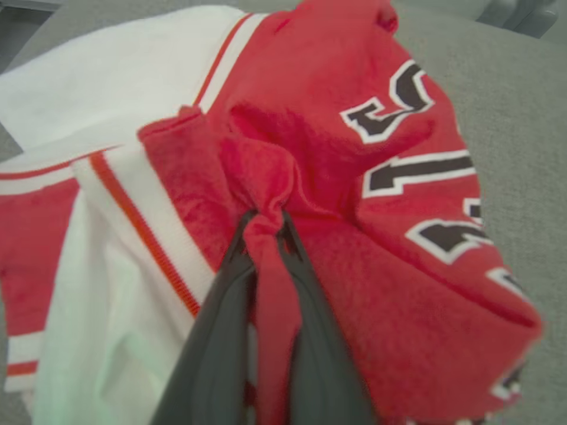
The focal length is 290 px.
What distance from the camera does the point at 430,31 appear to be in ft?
0.61

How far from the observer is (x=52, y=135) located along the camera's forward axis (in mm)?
128

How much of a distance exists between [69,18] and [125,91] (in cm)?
9.7

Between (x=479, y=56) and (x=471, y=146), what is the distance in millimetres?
72

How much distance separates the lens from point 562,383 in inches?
4.75

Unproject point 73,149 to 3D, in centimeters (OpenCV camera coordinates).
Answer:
(-9.5, -2.9, 12.1)

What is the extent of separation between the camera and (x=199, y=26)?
15.5 cm

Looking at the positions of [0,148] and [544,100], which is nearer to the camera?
[0,148]

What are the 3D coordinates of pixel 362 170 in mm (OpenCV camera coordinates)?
(28, -15, 105)

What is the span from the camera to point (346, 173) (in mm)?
105

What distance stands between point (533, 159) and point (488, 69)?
0.205 feet

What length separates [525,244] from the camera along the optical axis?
138 millimetres

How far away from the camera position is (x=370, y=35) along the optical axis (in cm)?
11.9

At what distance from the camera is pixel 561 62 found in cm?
19.5

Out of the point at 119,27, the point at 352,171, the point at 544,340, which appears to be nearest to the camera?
the point at 352,171

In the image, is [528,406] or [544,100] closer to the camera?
[528,406]
